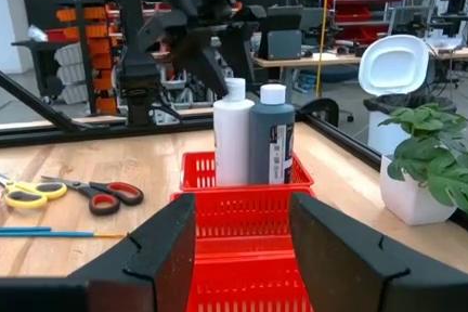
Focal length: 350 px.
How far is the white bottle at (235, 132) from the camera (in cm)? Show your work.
Physical size ≈ 3.7 cm
Edges: (215, 132), (248, 132)
Size in pixels = 248 - 215 = 33 px
Depth = focal length × physical size / size in pixels = 350 × 3.7 / 33 = 39.2 cm
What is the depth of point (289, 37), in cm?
221.1
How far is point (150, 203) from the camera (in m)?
0.479
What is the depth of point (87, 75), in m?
2.573
